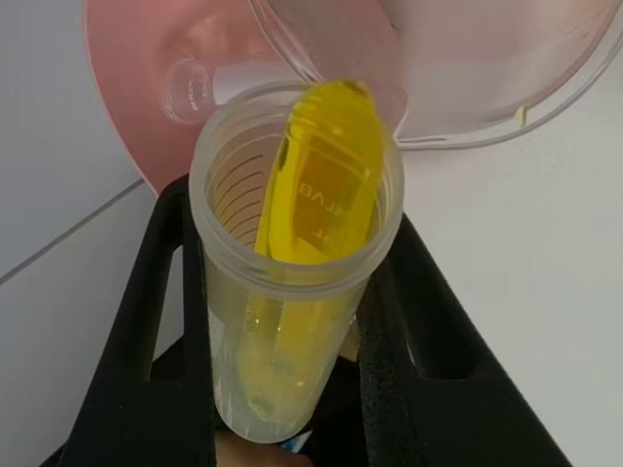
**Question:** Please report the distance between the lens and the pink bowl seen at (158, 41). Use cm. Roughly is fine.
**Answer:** 27 cm.

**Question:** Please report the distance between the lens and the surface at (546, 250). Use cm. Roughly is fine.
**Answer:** 27 cm.

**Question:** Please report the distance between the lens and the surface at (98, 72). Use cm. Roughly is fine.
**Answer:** 27 cm.

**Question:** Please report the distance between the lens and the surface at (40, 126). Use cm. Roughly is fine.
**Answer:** 34 cm.

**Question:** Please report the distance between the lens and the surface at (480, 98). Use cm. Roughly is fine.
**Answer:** 25 cm.

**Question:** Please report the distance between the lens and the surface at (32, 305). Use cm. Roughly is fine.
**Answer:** 44 cm.

